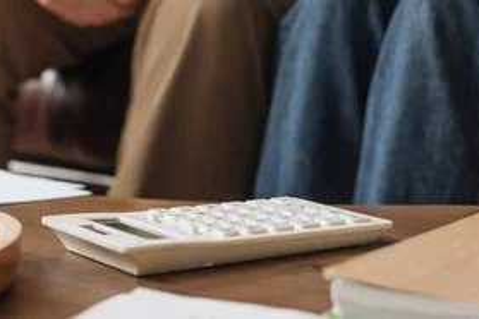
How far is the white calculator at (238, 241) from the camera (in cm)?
64.9
